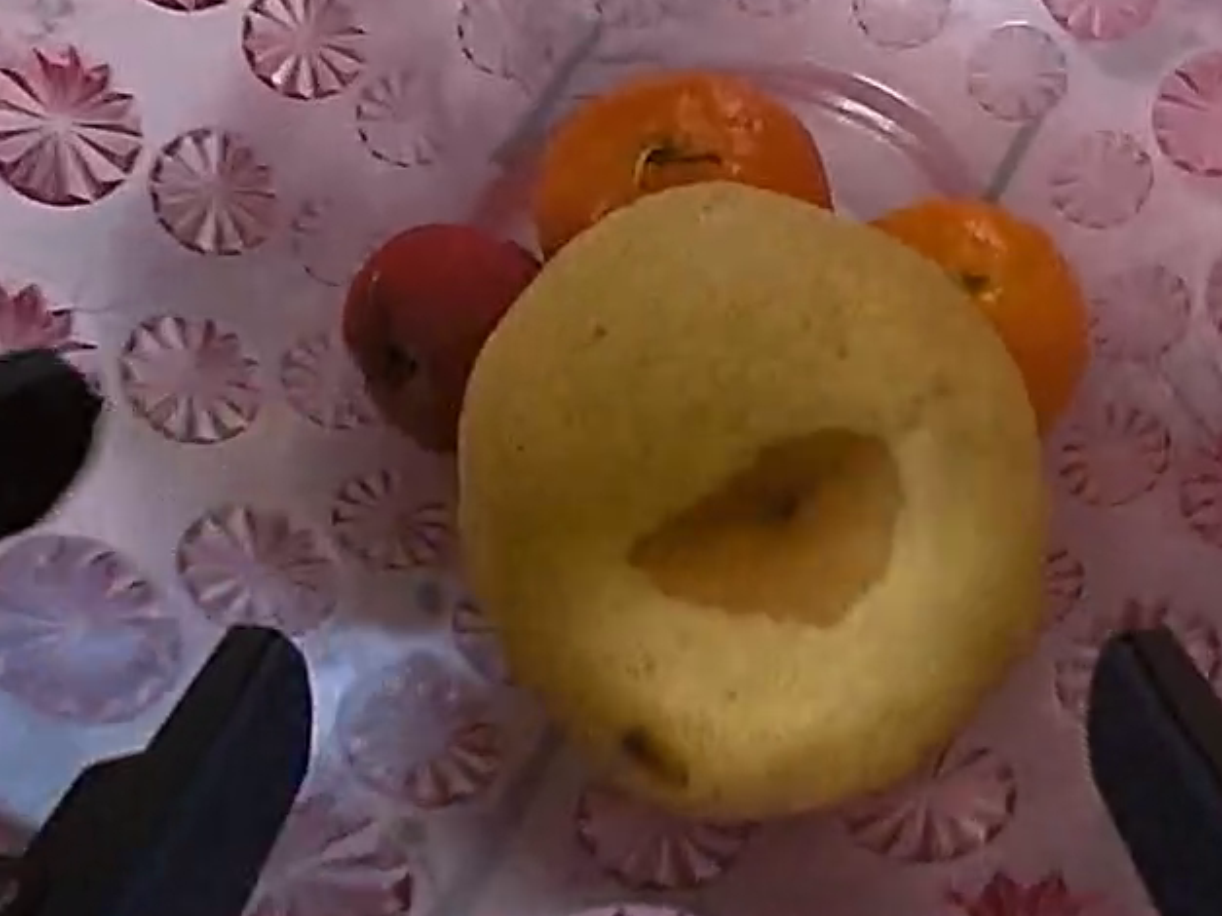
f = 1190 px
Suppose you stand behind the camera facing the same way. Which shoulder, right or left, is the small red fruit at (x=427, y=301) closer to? left
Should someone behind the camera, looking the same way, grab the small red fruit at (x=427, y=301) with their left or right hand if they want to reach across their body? right
